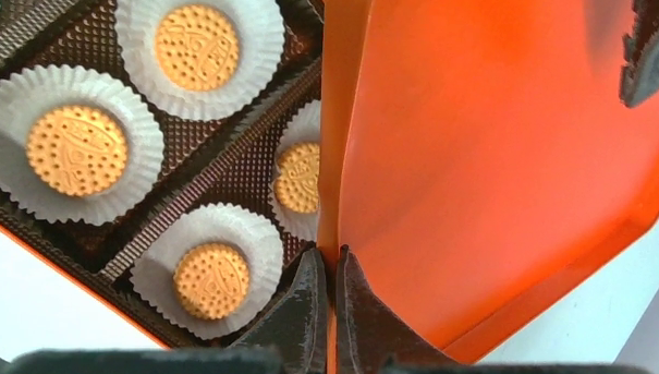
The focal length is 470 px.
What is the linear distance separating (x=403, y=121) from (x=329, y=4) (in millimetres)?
44

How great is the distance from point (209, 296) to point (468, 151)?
194 mm

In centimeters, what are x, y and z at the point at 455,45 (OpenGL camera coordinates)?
(3.8, 4.3, -14.3)

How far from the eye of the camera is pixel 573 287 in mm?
297

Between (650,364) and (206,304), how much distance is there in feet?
2.06

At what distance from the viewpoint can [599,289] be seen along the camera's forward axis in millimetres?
548

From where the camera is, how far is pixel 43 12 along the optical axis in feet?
0.69

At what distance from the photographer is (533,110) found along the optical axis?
0.19 m

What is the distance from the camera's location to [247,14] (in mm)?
285

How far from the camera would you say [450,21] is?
5.37 inches

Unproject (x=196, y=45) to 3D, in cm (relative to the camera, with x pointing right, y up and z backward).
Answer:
(-7.6, 8.1, -27.4)

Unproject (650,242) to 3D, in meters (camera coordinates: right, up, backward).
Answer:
(0.415, -0.072, -0.592)

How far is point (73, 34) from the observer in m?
0.24

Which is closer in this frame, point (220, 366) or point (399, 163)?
point (220, 366)

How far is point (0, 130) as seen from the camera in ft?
0.76

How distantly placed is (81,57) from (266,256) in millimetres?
157

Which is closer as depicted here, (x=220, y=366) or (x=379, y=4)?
(x=220, y=366)

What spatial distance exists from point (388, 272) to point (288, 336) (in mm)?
102

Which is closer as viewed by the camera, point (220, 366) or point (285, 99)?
point (220, 366)

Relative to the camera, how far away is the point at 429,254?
0.19 m

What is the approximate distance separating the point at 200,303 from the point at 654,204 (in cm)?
32.3

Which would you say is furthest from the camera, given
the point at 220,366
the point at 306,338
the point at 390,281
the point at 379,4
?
the point at 390,281

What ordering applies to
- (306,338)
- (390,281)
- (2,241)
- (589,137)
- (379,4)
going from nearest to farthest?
1. (306,338)
2. (379,4)
3. (390,281)
4. (589,137)
5. (2,241)
